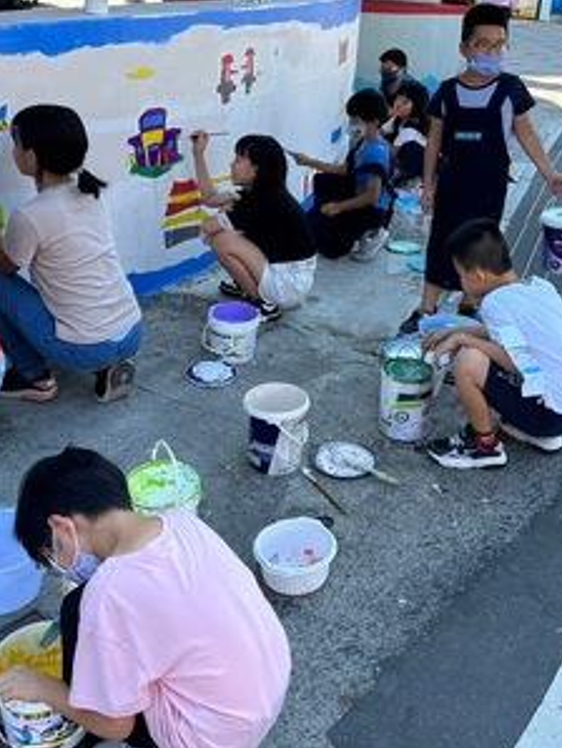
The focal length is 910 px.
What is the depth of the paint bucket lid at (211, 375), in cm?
422.7
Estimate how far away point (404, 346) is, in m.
3.846
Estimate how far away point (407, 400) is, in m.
3.770
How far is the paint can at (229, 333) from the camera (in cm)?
435.9
